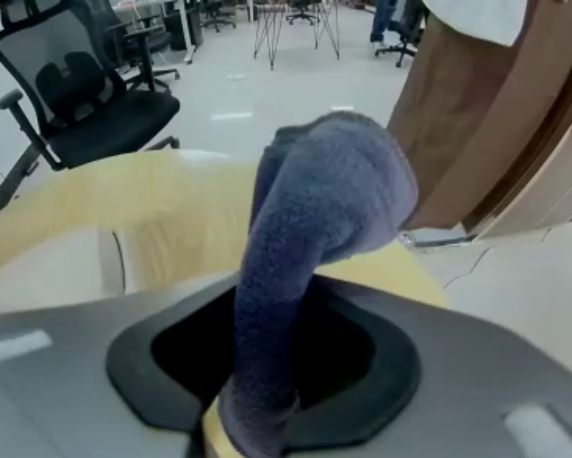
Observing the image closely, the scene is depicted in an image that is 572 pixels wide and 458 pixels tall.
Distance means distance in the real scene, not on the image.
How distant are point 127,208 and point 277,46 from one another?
120.75 inches

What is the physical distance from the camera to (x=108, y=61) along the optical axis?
0.78m

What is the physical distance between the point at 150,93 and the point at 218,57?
187.0 cm

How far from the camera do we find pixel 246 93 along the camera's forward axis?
1.69 metres

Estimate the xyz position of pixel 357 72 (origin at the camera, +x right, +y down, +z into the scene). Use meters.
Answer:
(0.750, -1.509, 1.954)

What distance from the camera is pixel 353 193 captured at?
85 millimetres

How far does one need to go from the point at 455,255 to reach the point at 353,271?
1.03m

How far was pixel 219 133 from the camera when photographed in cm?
140.6

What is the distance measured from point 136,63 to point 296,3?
3275 mm

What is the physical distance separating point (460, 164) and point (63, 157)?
1.24 metres

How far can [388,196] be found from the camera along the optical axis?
0.310 feet

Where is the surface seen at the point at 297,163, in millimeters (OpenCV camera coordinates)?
(5, -24, 86)

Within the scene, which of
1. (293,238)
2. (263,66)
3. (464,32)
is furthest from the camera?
(263,66)

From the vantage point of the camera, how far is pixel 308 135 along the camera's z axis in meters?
0.09

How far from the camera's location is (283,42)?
2.39 metres

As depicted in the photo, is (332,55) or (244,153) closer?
(244,153)

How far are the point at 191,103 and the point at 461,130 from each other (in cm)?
180.9

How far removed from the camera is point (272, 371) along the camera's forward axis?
92 millimetres

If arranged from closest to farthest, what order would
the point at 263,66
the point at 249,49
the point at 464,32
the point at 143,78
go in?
the point at 464,32 < the point at 143,78 < the point at 263,66 < the point at 249,49

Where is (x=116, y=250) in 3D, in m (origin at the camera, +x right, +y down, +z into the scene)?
(-0.099, 0.018, 0.125)

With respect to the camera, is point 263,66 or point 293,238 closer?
point 293,238

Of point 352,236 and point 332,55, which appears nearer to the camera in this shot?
point 352,236

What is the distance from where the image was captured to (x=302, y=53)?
218.2 cm
